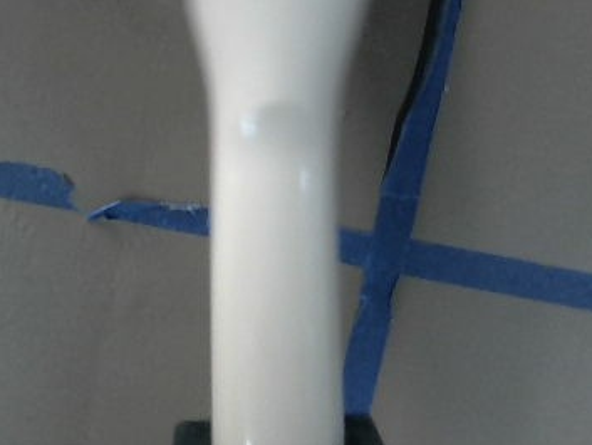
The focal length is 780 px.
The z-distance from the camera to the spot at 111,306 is 8.0 in.
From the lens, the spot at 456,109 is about 7.9 in away.
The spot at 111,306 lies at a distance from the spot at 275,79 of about 3.9 in.
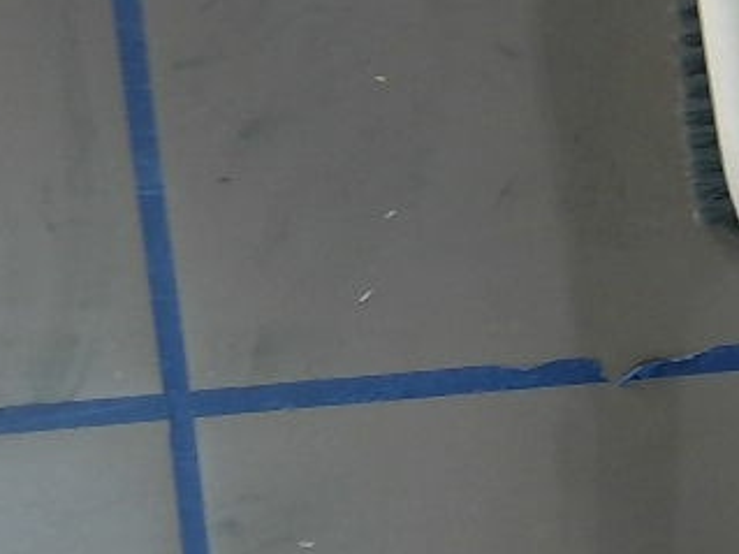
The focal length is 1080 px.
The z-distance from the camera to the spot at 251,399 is 15.2 in.
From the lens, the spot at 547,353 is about 15.0 in away.
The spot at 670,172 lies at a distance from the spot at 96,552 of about 9.7 in.
